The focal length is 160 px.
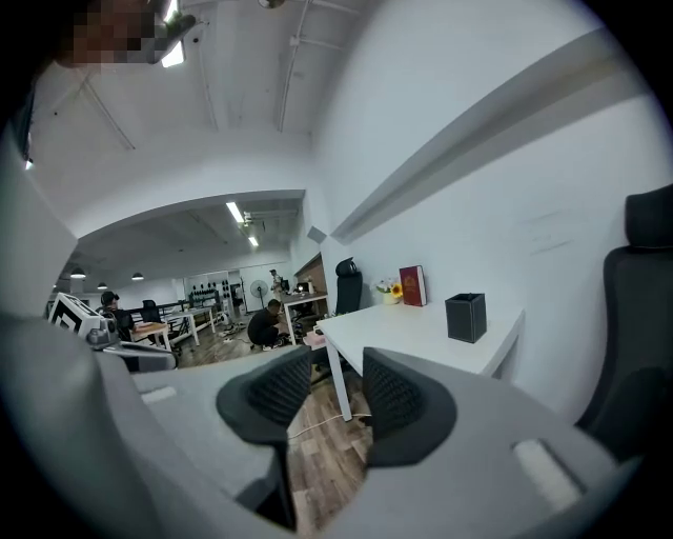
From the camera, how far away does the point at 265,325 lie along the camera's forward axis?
2410 mm

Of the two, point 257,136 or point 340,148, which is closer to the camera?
point 340,148

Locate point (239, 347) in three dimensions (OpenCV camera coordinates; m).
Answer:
(-1.850, 1.489, 2.511)

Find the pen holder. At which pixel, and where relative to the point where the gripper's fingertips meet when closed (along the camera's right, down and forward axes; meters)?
[465,317], offset (0.344, 0.077, 0.239)

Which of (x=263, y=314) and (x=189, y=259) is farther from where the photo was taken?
(x=189, y=259)

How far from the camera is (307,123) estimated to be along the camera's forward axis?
1.737 m

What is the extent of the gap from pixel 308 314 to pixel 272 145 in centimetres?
366.7

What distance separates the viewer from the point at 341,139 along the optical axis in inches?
46.32

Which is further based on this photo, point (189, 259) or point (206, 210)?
point (189, 259)

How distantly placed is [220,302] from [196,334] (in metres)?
2.169

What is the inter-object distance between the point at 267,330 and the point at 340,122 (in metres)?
2.889

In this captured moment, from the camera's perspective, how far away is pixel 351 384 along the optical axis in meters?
1.236

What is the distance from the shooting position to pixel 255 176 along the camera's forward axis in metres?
1.642

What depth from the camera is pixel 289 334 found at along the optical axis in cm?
258.3

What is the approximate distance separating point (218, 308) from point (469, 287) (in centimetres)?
647.1

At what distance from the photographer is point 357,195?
111.0 cm

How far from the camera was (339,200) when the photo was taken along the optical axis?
1.412 meters

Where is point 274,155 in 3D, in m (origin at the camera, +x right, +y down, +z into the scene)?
(-0.825, -1.479, 1.740)
